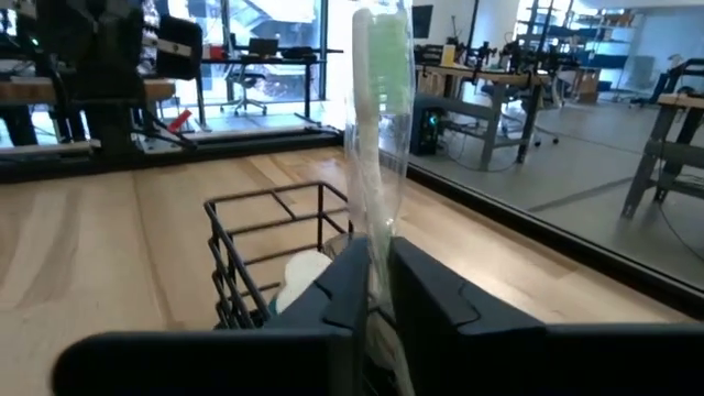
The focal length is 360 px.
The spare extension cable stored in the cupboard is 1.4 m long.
Of the spot seen at (381, 238) and the spot at (542, 316), which lies nearer to the camera?
Answer: the spot seen at (381, 238)
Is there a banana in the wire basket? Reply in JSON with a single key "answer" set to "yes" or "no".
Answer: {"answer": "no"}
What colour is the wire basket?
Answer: Black
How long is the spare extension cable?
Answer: 1.4 m
Check whether the spot at (292, 194) lies at a greater depth than the spot at (290, 157).
Answer: no
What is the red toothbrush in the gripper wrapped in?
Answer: Clear plastic, but the toothbrush is green and white, not red.
